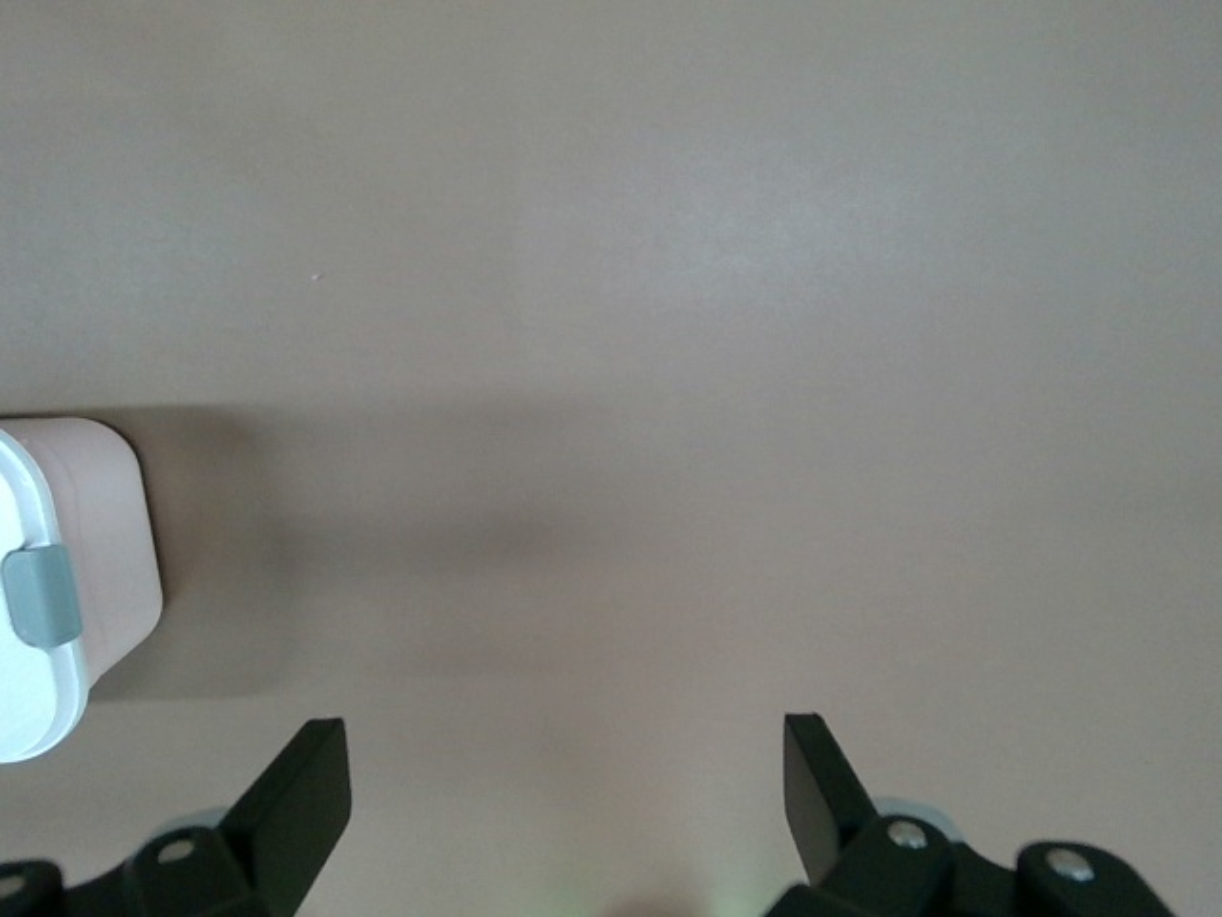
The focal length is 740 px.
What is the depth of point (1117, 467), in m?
0.589
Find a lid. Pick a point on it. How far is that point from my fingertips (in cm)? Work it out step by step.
Where the fingertips would meet: at (566, 730), depth ≈ 16.4 cm
Lid: at (44, 679), depth ≈ 47.7 cm
Ahead = object depth − fingertip depth = 47.7 − 16.4 = 31.3 cm
Right of the fingertips ≈ -36.1 cm
Down from the fingertips ≈ 8.2 cm
Distance = √(ahead² + right² + down²) = √(31.3² + (-36.1)² + 8.2²) = 48.5 cm
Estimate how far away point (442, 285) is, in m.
0.571
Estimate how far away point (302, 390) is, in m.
0.590
